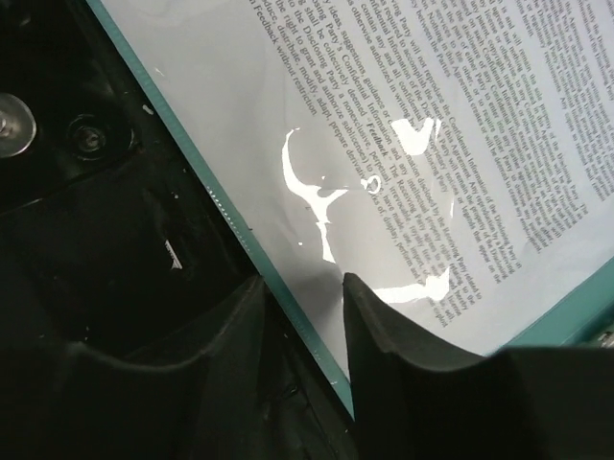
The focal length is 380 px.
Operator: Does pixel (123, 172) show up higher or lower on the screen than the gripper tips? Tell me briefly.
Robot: In the picture, pixel (123, 172) appears higher than the gripper tips.
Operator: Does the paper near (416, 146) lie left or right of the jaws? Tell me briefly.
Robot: In the photo, the paper near (416, 146) is found to the right of the gripper.
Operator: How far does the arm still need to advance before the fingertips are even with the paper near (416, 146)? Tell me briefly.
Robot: To be level with the paper near (416, 146), the gripper must still advance 5.1 centimetres.
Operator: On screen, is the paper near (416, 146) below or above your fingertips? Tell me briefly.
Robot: In the image, the paper near (416, 146) is above the fingertips.
